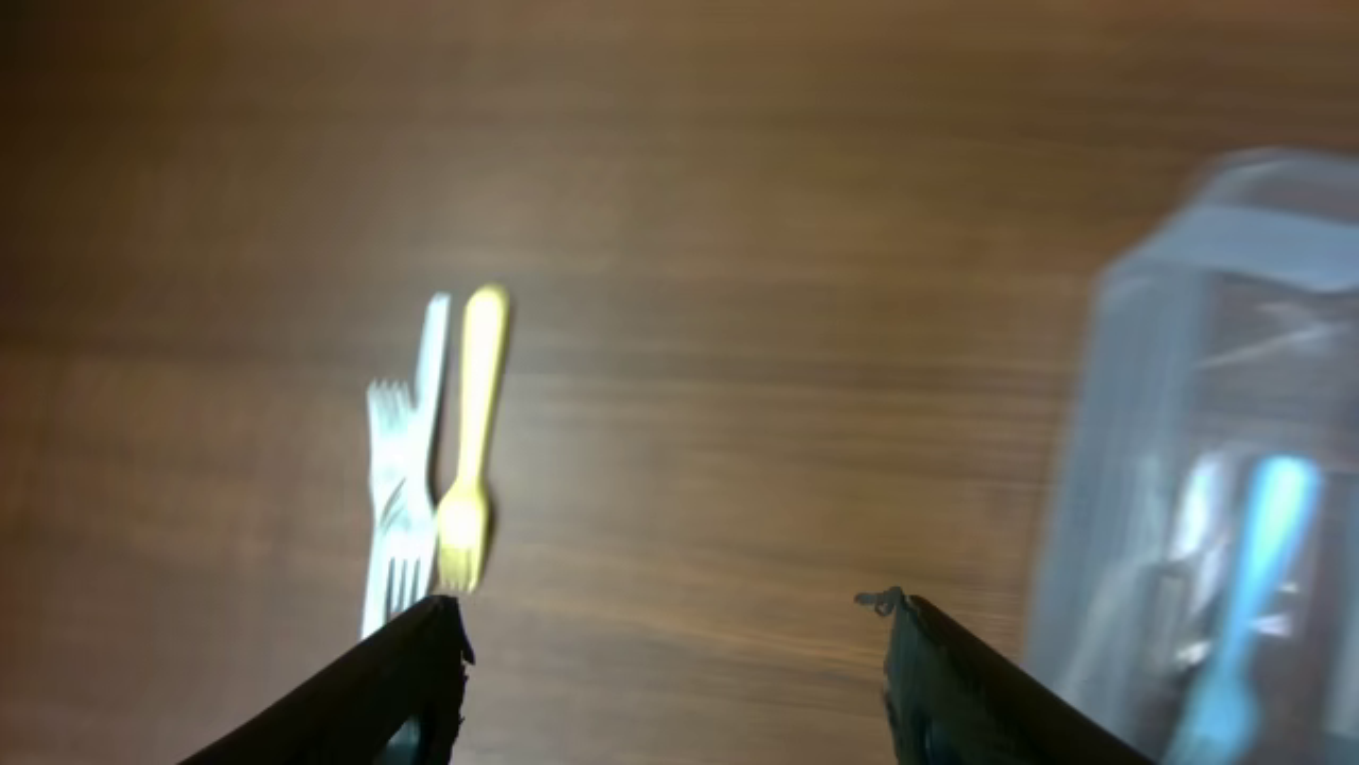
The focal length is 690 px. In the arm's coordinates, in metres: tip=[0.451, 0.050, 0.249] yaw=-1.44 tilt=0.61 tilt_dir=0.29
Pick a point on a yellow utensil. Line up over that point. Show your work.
Yellow utensil: at (463, 506)
Where the gripper would land: (733, 526)
Gap right in the picture ≈ -0.143 m
Gap up in the picture ≈ 0.008 m
Picture right, in the arm's axes = (cos(yaw), sin(yaw)) = (cos(-1.44), sin(-1.44)) = (0.130, -0.991)
Picture up, in the arm's axes = (-sin(yaw), cos(yaw)) = (0.991, 0.130)
Move = gap right * picture right + gap up * picture up = -0.143 * (0.130, -0.991) + 0.008 * (0.991, 0.130) = (-0.011, 0.143) m
New position = tip + move = (0.451, 0.050) + (-0.011, 0.143) = (0.440, 0.193) m
Distance to move = sqrt((-0.011)^2 + 0.143^2) = 0.143 m
Lined up to begin with (within 0.02 m)? 0.143 >= 0.02, so no
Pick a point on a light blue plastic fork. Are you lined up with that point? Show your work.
Light blue plastic fork: at (1215, 734)
Where the gripper would land: (733, 526)
Gap right in the picture ≈ 0.224 m
Gap up in the picture ≈ -0.092 m
Picture right, in the arm's axes = (cos(yaw), sin(yaw)) = (cos(-1.44), sin(-1.44)) = (0.130, -0.991)
Picture up, in the arm's axes = (-sin(yaw), cos(yaw)) = (0.991, 0.130)
Move = gap right * picture right + gap up * picture up = 0.224 * (0.130, -0.991) + (-0.092) * (0.991, 0.130) = (-0.062, -0.234) m
New position = tip + move = (0.451, 0.050) + (-0.062, -0.234) = (0.389, -0.184) m
Distance to move = sqrt((-0.062)^2 + (-0.234)^2) = 0.242 m
Lined up (within 0.02 m)? 0.242 >= 0.02, so no
